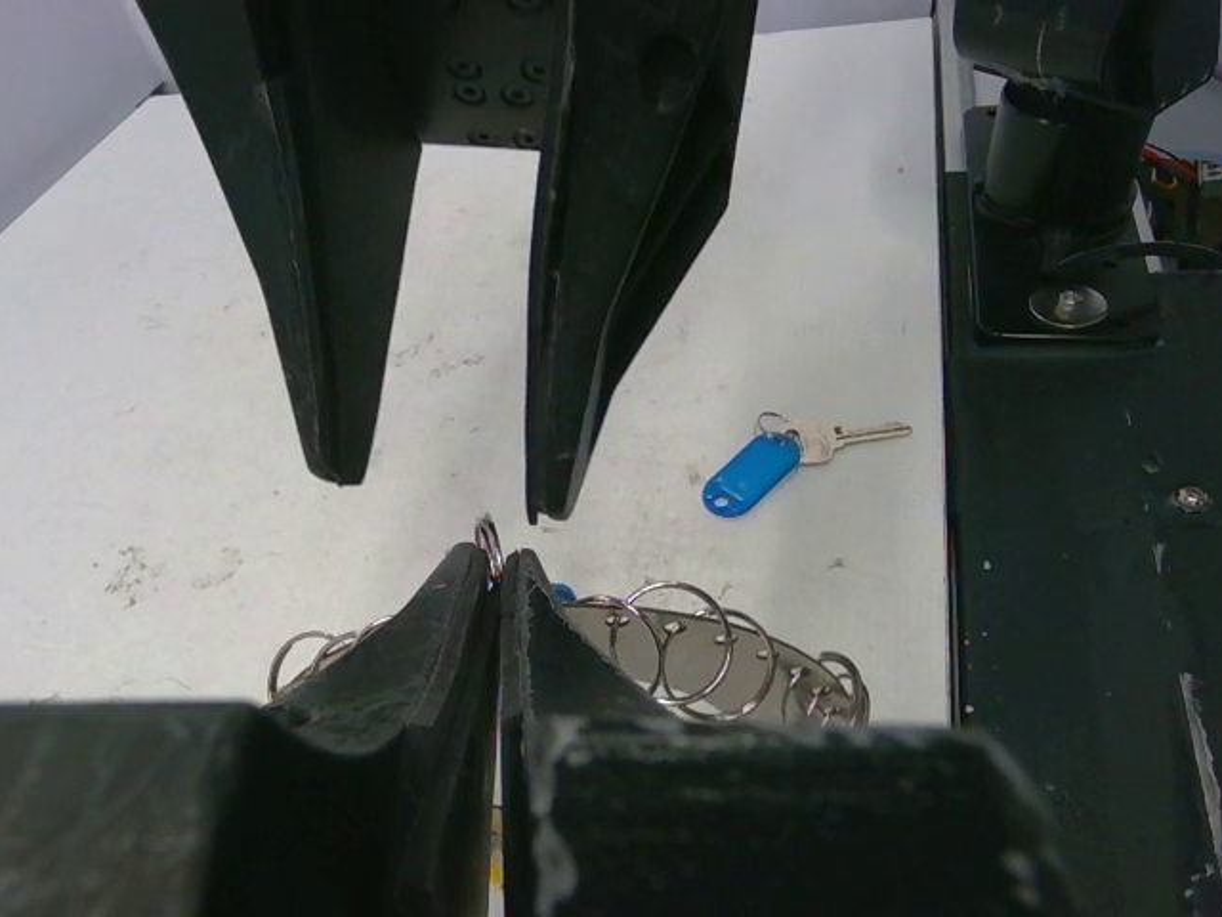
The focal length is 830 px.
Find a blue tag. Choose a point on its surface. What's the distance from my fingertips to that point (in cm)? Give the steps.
Where the fingertips would meet: pixel (498, 562), depth ≈ 14.9 cm
Blue tag: pixel (764, 463), depth ≈ 34.4 cm
Ahead = object depth − fingertip depth = 34.4 − 14.9 = 19.5 cm
Right of the fingertips ≈ 10.4 cm
Down from the fingertips ≈ -1.9 cm
Straight-line distance = √(ahead² + right² + down²) = √(19.5² + 10.4² + (-1.9)²) = 22.2 cm
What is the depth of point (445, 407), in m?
0.417
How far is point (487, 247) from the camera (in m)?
0.505
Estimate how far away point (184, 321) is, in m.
0.525
